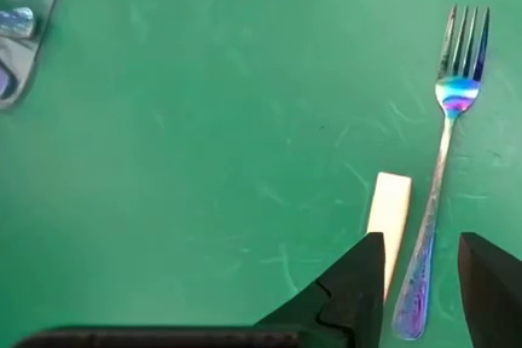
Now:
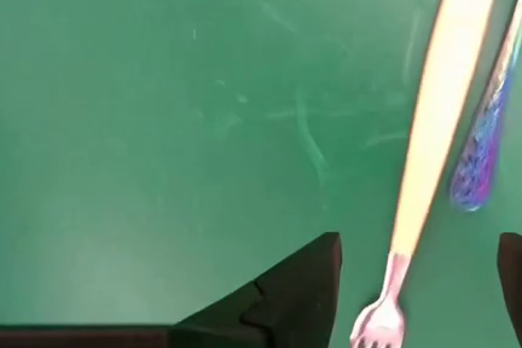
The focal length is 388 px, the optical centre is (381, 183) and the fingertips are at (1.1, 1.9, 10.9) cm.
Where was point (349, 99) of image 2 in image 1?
[316, 251]
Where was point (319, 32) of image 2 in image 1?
[298, 204]
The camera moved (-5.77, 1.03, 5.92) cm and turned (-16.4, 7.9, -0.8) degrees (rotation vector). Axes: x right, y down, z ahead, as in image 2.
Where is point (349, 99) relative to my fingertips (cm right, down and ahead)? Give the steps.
Same point in image 1: (316, 251)
Lens distortion: small
Corrected for the turn = (316, 251) rotated by (16.4, -7.9, 0.8) degrees = (260, 138)
Parallax in x = 260 - 349 = -89 px
Pixels from centre = 260 - 381 = -121 px
Depth = (focal length * move right - pixels from centre * move ahead) / parallax = (388 * (-5.77) - (-121) * 5.92) / (-89) = (-2238.76 - (-716.32)) / (-89) = -1522.44 / (-89) = 17.1 cm
Right of the camera = (x - centre x) * depth / focal length = (349 - 381) * 17.1 / 388 = -1.4 cm
Down from the camera = (y - centre y) * depth / focal length = (99 - 183) * 17.1 / 388 = -3.7 cm
Offset = (right, down, depth) - fingertips = (-1.4, -3.7, 17.1) - (1.1, 1.9, 10.9) = (-2.5, -5.6, 6.2) cm
Is that point where the fingertips would close? no
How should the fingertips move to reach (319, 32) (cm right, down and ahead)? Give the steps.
Same point in image 1: (298, 204)
Lens distortion: small
Corrected for the turn = (298, 204) rotated by (16.4, -7.9, 0.8) degrees = (237, 88)
Parallax in x = 237 - 319 = -82 px
Pixels from centre = 237 - 381 = -144 px
Depth = (focal length * move right - pixels from centre * move ahead) / parallax = (388 * (-5.77) - (-144) * 5.92) / (-82) = (-2238.76 - (-852.48)) / (-82) = -1386.28 / (-82) = 16.9 cm
Right of the camera = (x - centre x) * depth / focal length = (319 - 381) * 16.9 / 388 = -2.7 cm
Down from the camera = (y - centre y) * depth / focal length = (32 - 183) * 16.9 / 388 = -6.6 cm
Offset = (right, down, depth) - fingertips = (-2.7, -6.6, 16.9) - (1.1, 1.9, 10.9) = (-3.8, -8.5, 6.0) cm
Is that point where the fingertips would close? no
